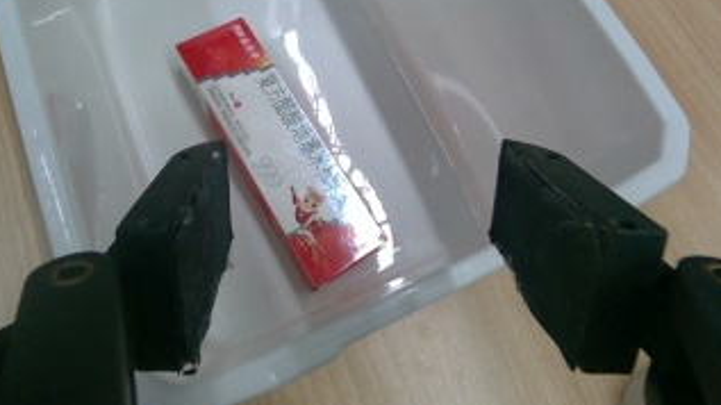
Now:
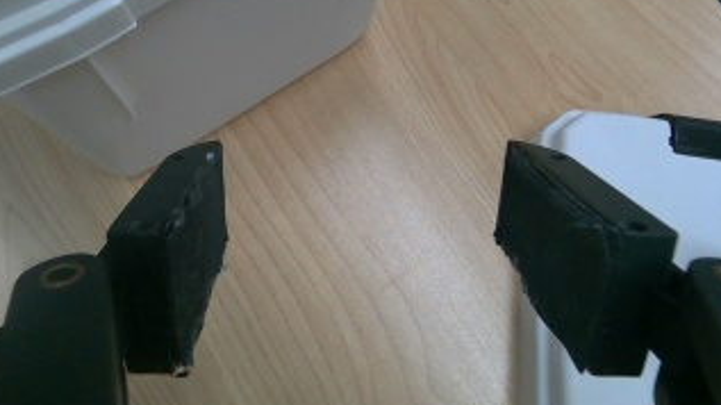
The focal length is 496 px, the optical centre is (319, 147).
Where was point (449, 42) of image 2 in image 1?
hidden
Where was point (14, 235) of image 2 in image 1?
hidden
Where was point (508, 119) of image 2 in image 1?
hidden
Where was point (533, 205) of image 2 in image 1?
on the gripper
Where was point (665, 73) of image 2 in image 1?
out of view
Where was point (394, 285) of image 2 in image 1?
out of view
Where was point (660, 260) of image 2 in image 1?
on the gripper
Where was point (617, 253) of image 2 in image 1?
on the gripper
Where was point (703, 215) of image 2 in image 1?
out of view
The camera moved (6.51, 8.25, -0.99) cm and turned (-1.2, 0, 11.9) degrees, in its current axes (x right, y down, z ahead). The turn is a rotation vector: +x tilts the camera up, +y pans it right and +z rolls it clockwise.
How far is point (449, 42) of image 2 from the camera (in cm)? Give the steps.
In image 1: hidden, so can't triangulate
Estimated depth: about 27.6 cm
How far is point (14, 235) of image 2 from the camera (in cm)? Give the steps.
In image 1: hidden, so can't triangulate
Estimated depth: about 23.3 cm
